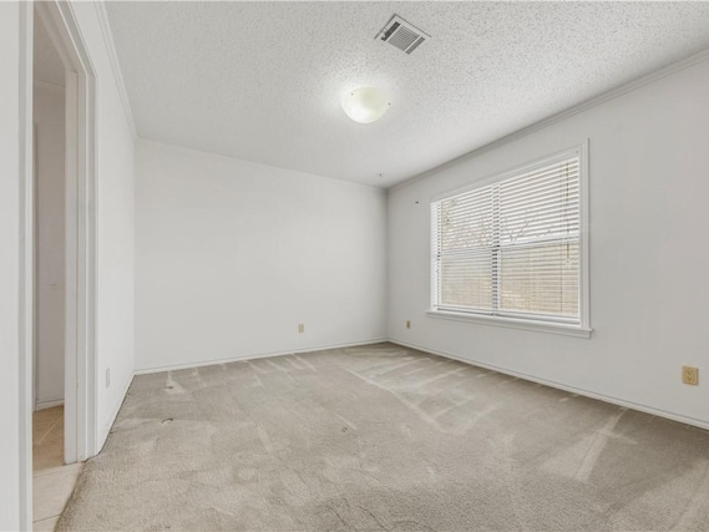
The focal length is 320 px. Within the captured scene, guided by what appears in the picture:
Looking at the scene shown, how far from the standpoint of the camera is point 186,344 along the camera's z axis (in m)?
3.32

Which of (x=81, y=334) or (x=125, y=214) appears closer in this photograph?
(x=81, y=334)

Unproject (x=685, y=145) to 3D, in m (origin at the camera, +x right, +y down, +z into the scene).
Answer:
(2.16, -0.79, 2.16)

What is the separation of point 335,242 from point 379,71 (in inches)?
98.7

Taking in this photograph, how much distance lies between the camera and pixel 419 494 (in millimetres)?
1430

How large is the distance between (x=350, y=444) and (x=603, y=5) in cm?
272

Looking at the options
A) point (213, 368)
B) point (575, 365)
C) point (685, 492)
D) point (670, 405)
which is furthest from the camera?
point (213, 368)

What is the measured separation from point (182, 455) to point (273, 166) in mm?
3172

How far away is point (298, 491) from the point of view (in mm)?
1424

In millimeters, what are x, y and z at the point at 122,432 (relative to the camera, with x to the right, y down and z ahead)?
(-1412, 1014, 1898)

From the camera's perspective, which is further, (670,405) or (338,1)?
(670,405)

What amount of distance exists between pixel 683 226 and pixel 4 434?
3.40 m

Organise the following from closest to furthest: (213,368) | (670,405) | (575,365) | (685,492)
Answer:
(685,492) → (670,405) → (575,365) → (213,368)

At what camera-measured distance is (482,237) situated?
11.6 ft

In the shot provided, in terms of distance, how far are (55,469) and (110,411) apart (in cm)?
46

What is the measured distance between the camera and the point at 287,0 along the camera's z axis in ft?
5.35

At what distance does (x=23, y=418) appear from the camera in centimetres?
86

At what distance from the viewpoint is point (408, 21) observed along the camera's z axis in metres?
1.77

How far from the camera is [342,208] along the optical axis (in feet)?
14.8

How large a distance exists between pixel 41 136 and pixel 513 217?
4.10 meters

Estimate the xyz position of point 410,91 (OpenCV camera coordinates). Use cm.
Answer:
(41, -131, 241)

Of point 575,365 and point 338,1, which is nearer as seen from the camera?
point 338,1

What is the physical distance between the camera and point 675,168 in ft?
7.22
